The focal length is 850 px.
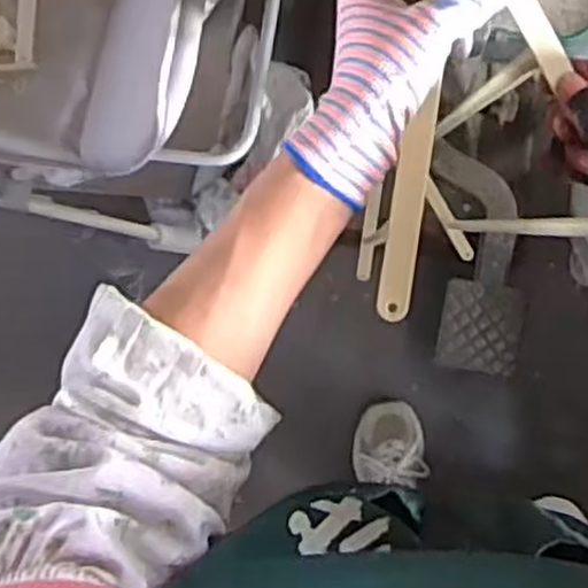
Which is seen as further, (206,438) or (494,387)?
(494,387)

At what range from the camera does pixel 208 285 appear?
43.1cm

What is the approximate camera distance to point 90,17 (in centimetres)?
83.5

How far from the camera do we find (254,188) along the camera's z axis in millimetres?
429

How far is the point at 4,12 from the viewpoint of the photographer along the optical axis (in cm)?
83.5

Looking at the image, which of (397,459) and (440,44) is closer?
(440,44)

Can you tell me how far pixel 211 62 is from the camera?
4.646 feet

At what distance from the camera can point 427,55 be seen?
41.1 centimetres

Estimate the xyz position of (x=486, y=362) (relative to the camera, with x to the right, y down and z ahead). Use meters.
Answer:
(0.338, 0.119, 1.472)

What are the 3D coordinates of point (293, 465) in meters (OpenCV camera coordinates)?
(0.003, 0.309, 1.581)

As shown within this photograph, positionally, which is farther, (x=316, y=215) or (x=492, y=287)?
(x=492, y=287)

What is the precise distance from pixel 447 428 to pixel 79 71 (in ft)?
3.19

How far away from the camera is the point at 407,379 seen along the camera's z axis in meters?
1.52

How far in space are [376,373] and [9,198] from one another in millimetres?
697

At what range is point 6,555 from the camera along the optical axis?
1.171 feet

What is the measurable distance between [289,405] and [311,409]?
4.2cm

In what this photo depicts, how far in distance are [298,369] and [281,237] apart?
3.748ft

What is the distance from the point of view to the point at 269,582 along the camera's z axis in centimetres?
33.9

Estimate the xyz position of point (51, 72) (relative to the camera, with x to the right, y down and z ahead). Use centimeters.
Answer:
(-23.1, -21.2, 82.0)

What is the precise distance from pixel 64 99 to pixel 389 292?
49.3cm

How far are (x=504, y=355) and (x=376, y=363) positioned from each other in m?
0.23
